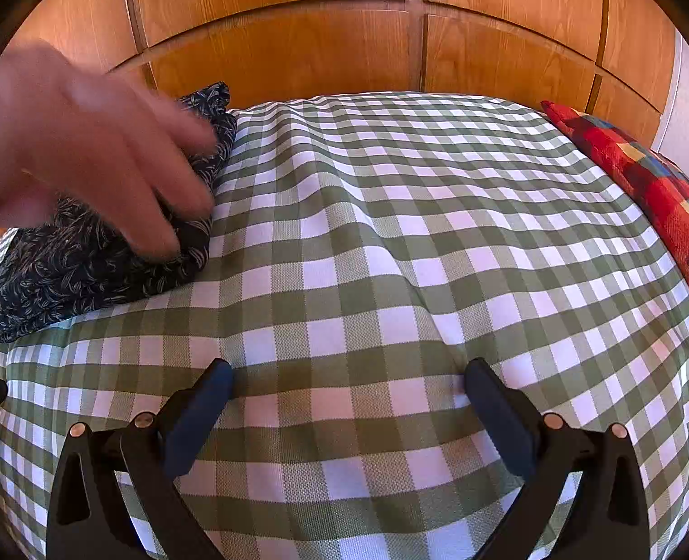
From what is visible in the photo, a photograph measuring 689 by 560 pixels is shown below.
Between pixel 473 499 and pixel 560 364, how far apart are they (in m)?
0.071

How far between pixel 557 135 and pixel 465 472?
339 millimetres

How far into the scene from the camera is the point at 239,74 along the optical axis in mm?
297

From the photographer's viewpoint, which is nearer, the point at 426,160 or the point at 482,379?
the point at 482,379

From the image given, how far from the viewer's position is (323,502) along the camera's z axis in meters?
0.069

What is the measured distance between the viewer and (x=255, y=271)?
0.418 ft

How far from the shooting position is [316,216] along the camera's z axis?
0.468 ft

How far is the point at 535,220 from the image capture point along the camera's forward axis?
152mm

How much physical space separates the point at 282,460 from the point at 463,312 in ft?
0.309

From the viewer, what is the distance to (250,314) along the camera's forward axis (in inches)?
4.55

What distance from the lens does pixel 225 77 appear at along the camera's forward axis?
0.296 m

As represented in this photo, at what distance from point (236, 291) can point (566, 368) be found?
158mm

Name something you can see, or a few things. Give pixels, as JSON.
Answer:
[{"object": "red patterned cushion", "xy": [642, 181]}]

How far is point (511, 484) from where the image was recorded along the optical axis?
0.222ft

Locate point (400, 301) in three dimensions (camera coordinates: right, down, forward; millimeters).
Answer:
(22, 9, 109)

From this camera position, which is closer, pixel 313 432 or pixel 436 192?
pixel 313 432

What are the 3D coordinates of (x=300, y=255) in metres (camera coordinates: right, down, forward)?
(-0.021, -0.011, 0.131)
